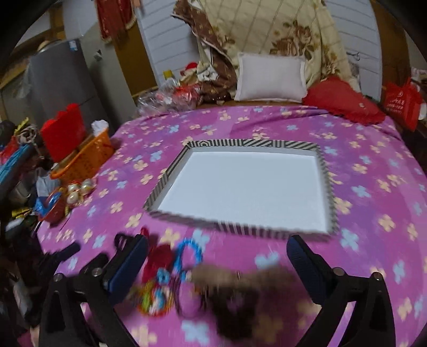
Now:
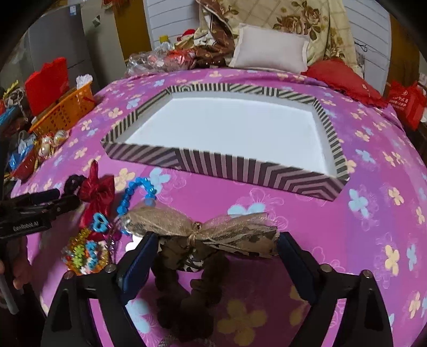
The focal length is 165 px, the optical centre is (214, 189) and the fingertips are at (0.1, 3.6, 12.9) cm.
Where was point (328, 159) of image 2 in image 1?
[326, 211]
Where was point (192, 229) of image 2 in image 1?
[235, 279]
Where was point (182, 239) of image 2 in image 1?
[230, 285]
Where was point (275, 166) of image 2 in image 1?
[285, 232]
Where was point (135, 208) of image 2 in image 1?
[191, 265]
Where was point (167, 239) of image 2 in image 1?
[220, 286]
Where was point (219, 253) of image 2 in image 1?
[252, 289]
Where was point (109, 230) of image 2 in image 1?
[171, 280]
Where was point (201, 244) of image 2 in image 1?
[241, 286]
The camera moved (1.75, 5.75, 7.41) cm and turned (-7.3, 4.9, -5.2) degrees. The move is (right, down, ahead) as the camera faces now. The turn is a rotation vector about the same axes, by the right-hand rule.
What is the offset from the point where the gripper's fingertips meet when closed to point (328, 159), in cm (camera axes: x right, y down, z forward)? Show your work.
Same point in image 1: (326, 211)
Lens distortion: too large to triangulate
Depth by eye ≈ 17.4 cm
Right of the camera ≈ 14.7 cm
Down from the camera ≈ -3.9 cm
From the fingertips = (right, down, depth) − fingertips = (14.7, -3.9, 17.4) − (0.1, 3.6, 12.9) = (14.6, -7.5, 4.5) cm
Would closing now pinch that exact spot? no
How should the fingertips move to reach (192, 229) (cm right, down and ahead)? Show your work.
Same point in image 1: (235, 279)
Lens distortion: too large to triangulate
Depth by eye ≈ 11.7 cm
Right of the camera ≈ -1.7 cm
Down from the camera ≈ 2.9 cm
From the fingertips = (right, down, depth) − fingertips = (-1.7, 2.9, 11.7) − (0.1, 3.6, 12.9) = (-1.8, -0.7, -1.2) cm
Would closing now pinch that exact spot? maybe
